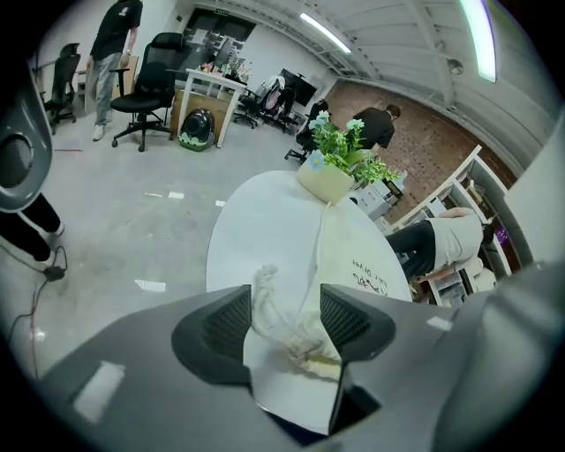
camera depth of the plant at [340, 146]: 24 cm
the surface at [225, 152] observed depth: 138 cm
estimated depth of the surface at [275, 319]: 10 cm
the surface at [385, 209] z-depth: 180 cm
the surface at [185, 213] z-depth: 75 cm
